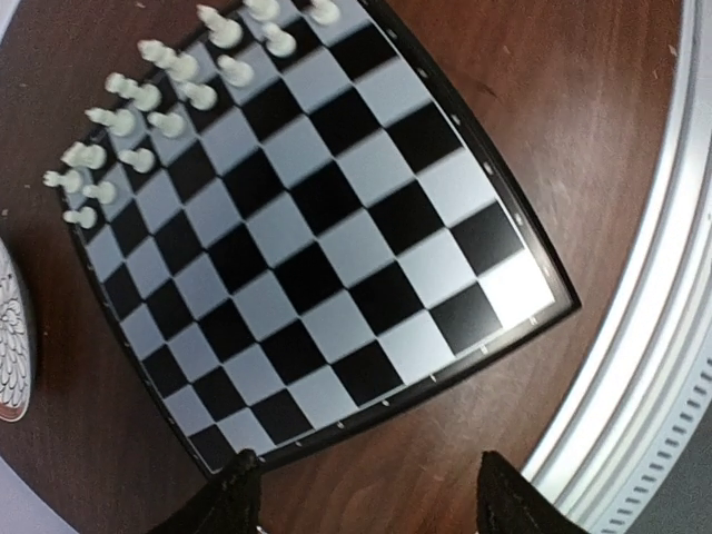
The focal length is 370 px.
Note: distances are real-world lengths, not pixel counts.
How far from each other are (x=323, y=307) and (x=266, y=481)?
149 millimetres

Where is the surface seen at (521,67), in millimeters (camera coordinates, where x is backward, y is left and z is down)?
(-191, -95, -129)

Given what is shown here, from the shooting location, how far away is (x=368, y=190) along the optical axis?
196 millimetres

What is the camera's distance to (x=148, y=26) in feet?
0.724

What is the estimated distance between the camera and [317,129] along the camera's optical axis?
0.196 meters

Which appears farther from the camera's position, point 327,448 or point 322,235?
point 327,448

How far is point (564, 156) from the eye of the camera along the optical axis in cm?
19.4

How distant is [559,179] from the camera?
19.6 centimetres

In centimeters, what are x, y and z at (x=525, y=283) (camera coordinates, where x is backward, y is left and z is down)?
(-19.0, -8.6, 0.3)

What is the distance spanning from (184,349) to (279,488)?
0.124 metres

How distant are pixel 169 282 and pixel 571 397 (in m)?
0.268

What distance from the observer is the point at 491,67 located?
7.64 inches

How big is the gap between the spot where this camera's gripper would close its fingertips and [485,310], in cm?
12.5

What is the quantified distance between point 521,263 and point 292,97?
0.158 m

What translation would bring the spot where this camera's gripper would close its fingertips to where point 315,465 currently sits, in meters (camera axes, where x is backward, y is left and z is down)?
(-0.143, 0.036, 0.077)

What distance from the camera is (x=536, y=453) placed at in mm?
214

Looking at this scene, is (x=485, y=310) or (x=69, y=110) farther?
(x=69, y=110)

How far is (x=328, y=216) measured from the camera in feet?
0.656

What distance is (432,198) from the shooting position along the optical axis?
0.192 metres

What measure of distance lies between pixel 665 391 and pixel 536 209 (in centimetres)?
16.0

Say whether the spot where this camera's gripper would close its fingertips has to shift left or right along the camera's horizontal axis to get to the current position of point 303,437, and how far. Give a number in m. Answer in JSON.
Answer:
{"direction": "left", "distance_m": 0.040}

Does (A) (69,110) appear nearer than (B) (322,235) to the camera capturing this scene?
No

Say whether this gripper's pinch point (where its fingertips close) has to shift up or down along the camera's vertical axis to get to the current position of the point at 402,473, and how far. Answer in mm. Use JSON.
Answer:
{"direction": "down", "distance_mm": 78}

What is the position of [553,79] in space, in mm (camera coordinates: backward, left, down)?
(-189, -116, -122)

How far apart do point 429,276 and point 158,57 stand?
20.6cm
